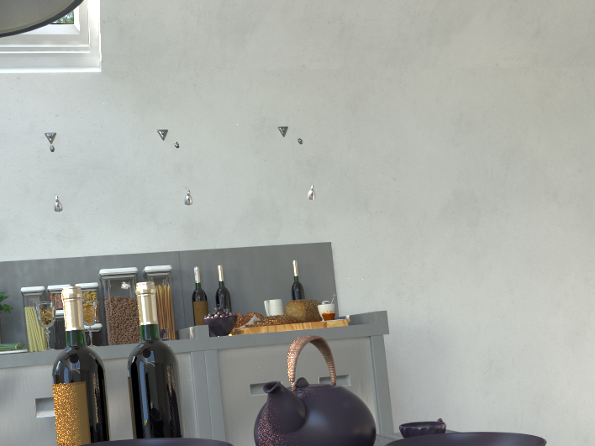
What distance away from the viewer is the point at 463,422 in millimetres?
3759

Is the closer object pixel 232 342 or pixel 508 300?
pixel 232 342

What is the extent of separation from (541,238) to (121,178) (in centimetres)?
222

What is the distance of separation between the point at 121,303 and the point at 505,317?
2.00m

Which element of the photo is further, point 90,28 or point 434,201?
point 434,201

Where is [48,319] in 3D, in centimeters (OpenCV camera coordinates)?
(-97, 37, 275)

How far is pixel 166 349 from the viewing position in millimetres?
1241

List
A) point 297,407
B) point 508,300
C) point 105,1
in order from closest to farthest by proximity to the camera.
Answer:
point 297,407
point 105,1
point 508,300

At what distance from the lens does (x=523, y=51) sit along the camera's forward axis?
4.16 metres

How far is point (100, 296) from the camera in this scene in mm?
3314

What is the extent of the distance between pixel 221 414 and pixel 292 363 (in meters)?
1.73

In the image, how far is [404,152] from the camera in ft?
12.9

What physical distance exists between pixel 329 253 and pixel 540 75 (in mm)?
1592

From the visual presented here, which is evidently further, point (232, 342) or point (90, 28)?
point (90, 28)

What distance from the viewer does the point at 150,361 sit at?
121cm

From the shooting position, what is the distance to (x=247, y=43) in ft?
12.0

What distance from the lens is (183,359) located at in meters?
2.85

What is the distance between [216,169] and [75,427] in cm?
253

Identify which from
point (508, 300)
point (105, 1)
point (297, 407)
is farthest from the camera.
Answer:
point (508, 300)

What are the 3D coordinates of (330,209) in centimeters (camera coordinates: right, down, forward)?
(17, -6, 375)

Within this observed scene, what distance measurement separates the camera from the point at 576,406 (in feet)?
13.0

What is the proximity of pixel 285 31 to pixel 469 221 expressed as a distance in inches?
53.0

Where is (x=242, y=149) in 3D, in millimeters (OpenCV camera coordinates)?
(-267, -361, 3664)
